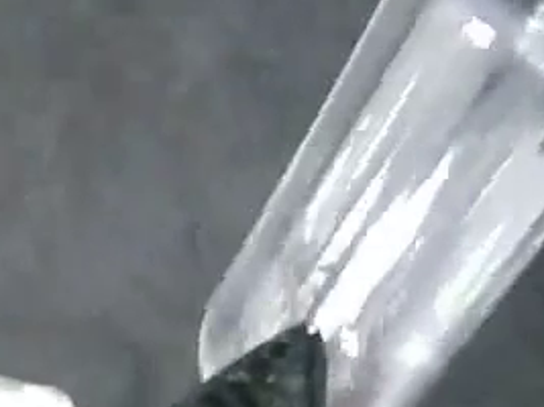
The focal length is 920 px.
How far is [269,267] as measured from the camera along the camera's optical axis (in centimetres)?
18.4

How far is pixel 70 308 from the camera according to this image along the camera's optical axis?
202 mm

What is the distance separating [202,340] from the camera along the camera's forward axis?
0.654ft

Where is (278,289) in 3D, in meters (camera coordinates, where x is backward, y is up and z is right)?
(-0.185, -0.017, 0.001)

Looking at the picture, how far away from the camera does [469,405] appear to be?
194 mm

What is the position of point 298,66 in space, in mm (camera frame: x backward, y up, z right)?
(-164, 24, 5)

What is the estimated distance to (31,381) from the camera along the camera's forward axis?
0.215 metres

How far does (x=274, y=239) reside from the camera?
18.2 centimetres

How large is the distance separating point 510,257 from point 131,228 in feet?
0.246

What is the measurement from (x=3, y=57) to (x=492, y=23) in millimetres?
88

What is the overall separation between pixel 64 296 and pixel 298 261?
53 mm

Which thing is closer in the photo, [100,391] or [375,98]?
[375,98]

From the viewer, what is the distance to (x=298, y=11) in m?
0.159

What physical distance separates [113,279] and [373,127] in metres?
0.067

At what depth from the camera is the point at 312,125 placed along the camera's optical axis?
0.169 m

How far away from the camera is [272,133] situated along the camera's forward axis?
0.564 feet

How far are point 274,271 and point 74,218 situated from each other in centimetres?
4.1

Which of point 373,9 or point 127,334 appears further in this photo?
point 127,334

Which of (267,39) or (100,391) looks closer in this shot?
(267,39)

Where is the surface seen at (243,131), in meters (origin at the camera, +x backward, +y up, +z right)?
(-0.173, 0.013, -0.005)

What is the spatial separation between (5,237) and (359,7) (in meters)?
0.088
